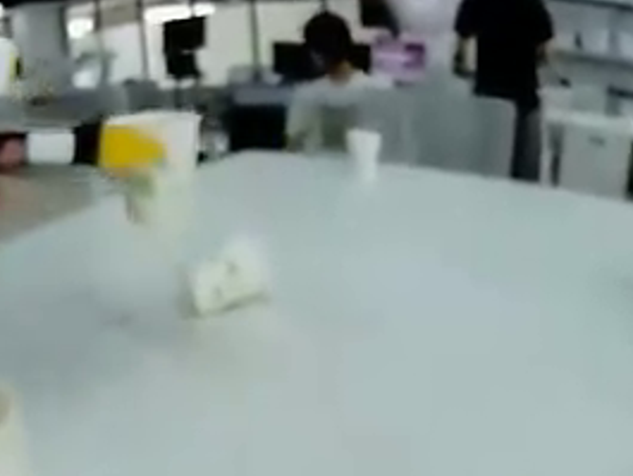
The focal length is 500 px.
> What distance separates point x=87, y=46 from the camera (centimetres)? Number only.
538.8
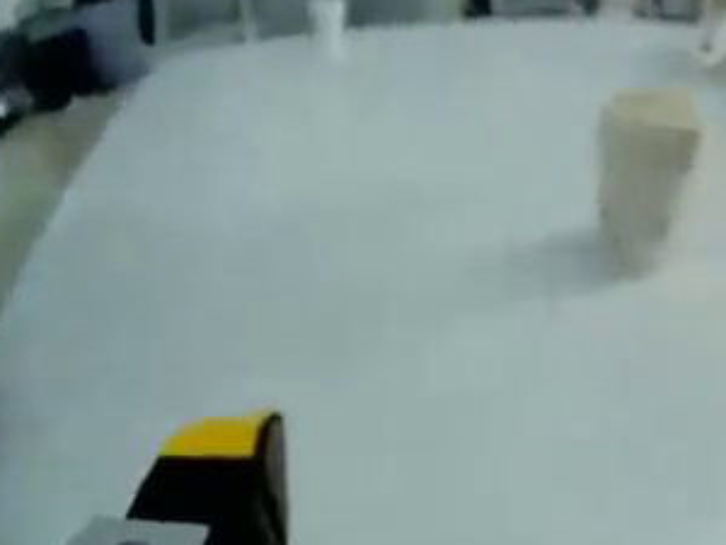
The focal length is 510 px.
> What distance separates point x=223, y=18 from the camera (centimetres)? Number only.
186.6
